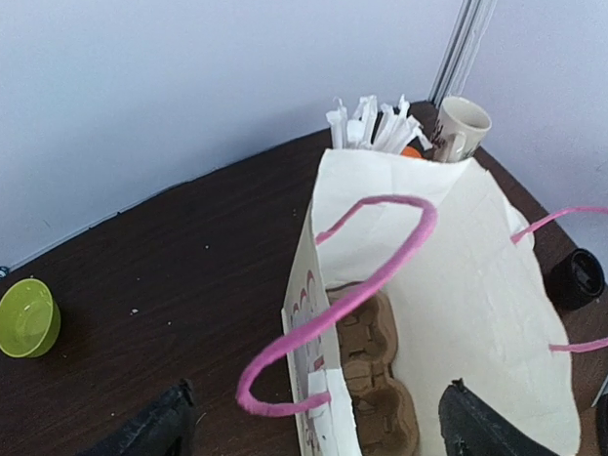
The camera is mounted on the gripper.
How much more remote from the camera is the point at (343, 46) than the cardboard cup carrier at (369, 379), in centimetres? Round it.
18
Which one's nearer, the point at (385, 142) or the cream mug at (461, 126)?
point at (385, 142)
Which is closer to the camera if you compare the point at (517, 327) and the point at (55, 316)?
point at (517, 327)
